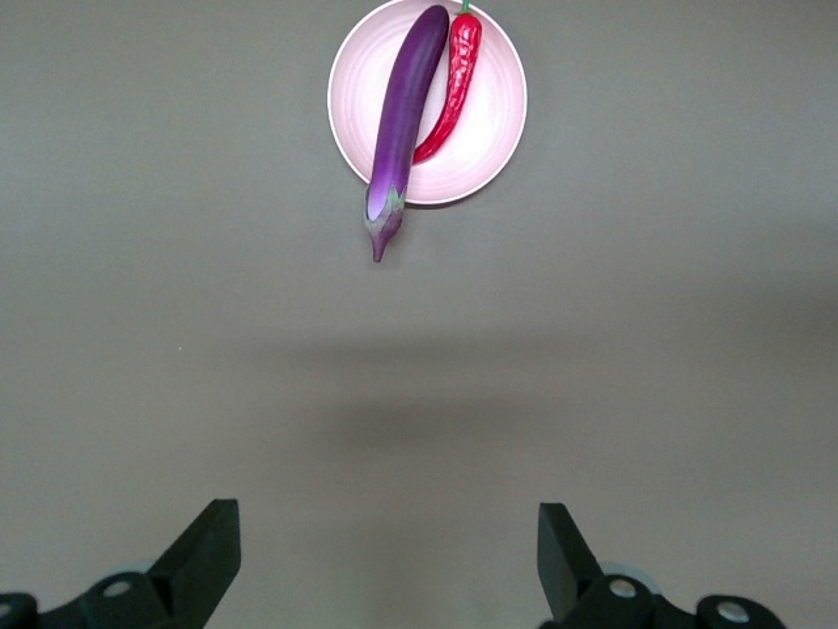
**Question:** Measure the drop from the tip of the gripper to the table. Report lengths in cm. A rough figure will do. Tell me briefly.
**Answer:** I'd estimate 40 cm.

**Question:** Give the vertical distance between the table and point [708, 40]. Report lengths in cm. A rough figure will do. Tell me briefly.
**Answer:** Its height is 0 cm.

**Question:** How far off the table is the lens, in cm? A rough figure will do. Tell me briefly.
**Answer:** It's 55 cm up.

